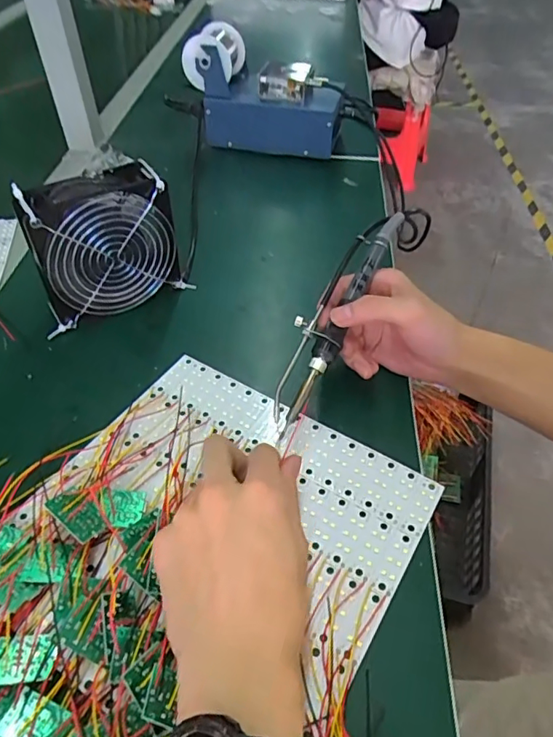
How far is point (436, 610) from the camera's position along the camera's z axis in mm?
317

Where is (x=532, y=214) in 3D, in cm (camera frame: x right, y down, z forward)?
(107.4, -64.8, 216.2)

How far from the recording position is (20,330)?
0.472m

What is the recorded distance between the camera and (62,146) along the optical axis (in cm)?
73.4

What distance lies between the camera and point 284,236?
0.588m

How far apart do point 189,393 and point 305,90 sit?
0.480 metres

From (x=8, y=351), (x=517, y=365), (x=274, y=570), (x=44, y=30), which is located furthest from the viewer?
(x=44, y=30)

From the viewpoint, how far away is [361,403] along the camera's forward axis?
41.9cm

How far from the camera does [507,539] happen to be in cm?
109.8

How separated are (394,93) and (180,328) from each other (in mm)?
1989

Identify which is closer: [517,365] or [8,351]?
[517,365]

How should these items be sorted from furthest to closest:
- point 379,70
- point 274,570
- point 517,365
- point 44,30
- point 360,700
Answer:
point 379,70
point 44,30
point 517,365
point 360,700
point 274,570

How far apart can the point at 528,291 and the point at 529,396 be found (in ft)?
5.172

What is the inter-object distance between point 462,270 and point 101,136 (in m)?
1.411

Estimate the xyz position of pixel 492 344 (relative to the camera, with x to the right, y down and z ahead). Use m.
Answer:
(0.168, -0.019, 0.401)

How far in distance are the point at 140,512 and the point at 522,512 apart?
103.4 cm

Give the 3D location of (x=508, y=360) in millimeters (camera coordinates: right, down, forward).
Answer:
(180, -6, 401)

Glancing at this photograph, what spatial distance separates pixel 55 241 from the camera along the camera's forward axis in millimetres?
418

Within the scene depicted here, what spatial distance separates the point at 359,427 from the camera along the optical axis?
40.4 centimetres

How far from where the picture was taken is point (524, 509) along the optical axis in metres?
1.134

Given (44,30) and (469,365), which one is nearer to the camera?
(469,365)

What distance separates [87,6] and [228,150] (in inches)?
42.50

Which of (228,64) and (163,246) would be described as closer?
(163,246)
